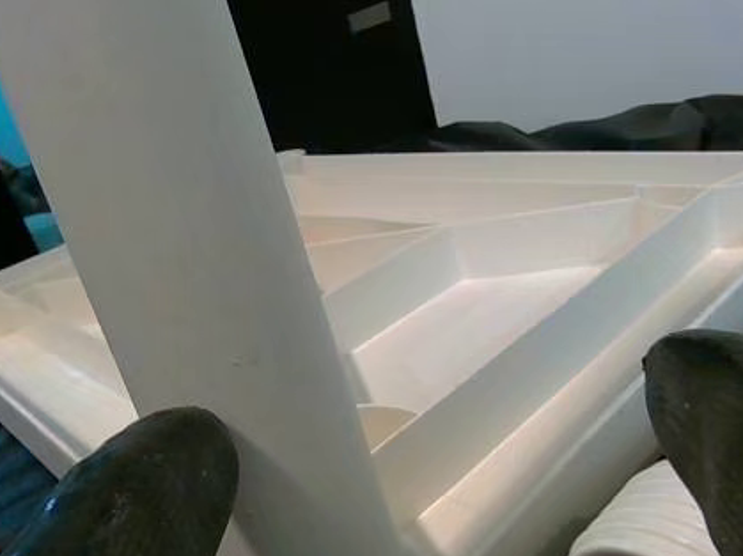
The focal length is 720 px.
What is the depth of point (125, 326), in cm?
9.9
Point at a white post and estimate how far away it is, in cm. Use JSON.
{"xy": [96, 2], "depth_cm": 8.2}
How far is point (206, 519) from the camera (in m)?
0.08
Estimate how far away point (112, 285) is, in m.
0.10
